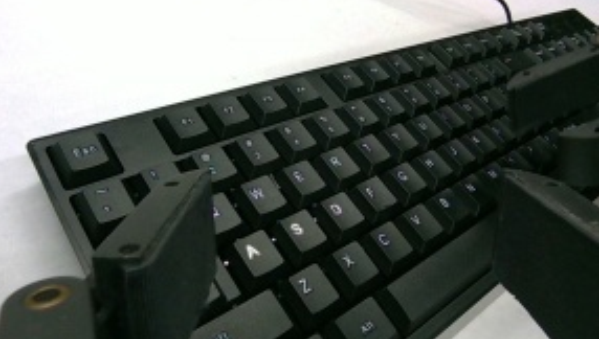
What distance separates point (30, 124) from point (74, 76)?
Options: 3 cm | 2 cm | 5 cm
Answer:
3 cm
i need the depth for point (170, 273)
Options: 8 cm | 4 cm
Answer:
8 cm
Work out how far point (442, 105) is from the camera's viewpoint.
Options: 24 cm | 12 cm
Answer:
24 cm
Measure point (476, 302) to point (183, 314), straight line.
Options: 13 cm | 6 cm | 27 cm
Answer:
13 cm
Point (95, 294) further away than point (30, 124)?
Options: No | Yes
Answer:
No
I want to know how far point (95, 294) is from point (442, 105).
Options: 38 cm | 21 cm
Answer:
21 cm
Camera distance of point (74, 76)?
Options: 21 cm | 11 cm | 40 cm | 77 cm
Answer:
21 cm
